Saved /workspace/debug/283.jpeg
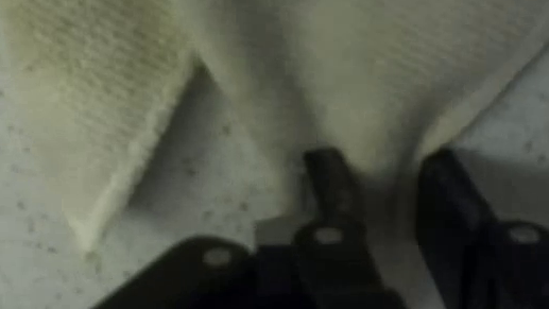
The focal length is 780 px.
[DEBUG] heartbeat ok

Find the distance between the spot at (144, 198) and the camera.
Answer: 17.8 centimeters
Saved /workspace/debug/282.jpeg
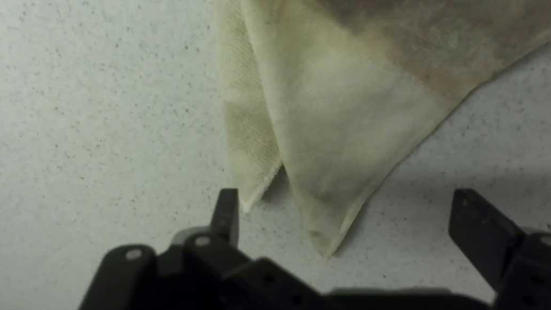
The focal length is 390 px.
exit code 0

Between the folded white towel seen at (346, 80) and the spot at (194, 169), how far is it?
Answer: 11.7 centimeters
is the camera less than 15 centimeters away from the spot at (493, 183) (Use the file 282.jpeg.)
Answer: no
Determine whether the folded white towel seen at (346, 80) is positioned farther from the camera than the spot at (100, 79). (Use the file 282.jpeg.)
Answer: no
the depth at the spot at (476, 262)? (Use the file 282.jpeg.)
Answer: 14.3 centimeters
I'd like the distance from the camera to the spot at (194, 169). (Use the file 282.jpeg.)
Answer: 25.6 centimeters
